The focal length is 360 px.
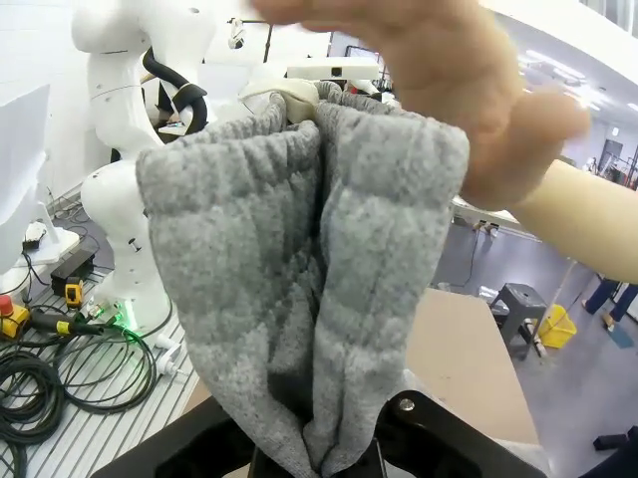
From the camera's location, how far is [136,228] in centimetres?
65.7

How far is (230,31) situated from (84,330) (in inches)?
94.38

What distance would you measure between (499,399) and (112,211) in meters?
0.812

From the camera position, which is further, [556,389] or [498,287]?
[498,287]

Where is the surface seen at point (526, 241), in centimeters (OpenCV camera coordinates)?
(272.3, -6.7, 418.9)

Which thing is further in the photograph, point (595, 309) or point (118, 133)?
point (595, 309)

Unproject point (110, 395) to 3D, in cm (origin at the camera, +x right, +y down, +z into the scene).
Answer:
(-41.7, 29.7, 58.8)

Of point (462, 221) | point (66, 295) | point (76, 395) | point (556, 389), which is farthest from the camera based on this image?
point (462, 221)

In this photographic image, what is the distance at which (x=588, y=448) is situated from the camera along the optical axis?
136.3 cm

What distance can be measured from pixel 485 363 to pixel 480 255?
3.118 meters

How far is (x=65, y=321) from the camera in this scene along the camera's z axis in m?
0.639

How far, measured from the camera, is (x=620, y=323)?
2.638m

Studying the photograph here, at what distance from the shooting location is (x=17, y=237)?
623mm

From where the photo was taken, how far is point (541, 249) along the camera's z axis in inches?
158.99

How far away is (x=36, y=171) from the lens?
78.1 cm

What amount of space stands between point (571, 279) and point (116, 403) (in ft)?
14.185

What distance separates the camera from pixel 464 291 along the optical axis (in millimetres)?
2740
